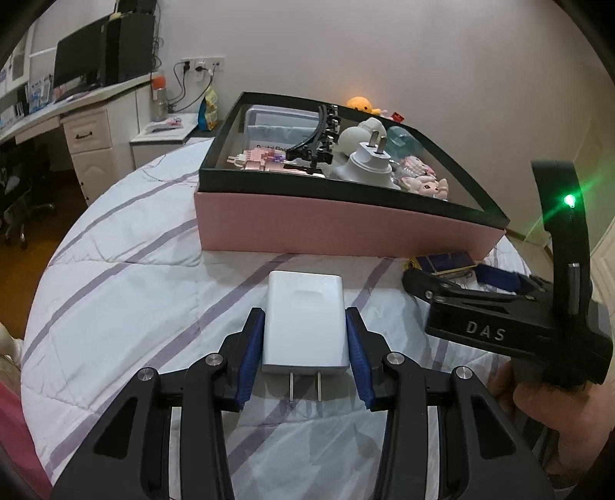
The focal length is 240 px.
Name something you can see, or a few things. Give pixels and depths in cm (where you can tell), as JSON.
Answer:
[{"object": "black hairband", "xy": [323, 139], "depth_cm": 15.3}, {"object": "dark-rimmed pink box", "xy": [327, 231], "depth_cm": 15.2}, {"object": "white charger", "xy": [306, 323], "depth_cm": 10.5}, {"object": "monitor", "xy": [77, 65]}]

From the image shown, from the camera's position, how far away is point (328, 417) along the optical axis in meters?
0.094

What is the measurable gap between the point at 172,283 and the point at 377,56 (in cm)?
141.9

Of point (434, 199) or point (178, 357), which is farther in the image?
point (434, 199)

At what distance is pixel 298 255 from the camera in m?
0.163

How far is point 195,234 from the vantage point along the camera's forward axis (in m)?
0.154

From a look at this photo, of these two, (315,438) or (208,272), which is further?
(208,272)

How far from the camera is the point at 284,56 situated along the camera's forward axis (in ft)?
2.997

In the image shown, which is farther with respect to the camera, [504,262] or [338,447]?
[504,262]

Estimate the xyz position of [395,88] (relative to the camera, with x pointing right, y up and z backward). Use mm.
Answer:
(537, 948, -1043)

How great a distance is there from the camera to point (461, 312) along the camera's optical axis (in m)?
0.101

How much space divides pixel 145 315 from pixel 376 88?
4.735 feet

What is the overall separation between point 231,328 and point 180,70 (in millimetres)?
1422

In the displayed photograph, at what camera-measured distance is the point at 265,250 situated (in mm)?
157

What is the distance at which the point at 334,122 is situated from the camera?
16.9cm

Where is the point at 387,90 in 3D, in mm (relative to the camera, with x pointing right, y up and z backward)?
(488, 930, -1059)

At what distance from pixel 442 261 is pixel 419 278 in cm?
4.6

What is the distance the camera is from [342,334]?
10.4 cm
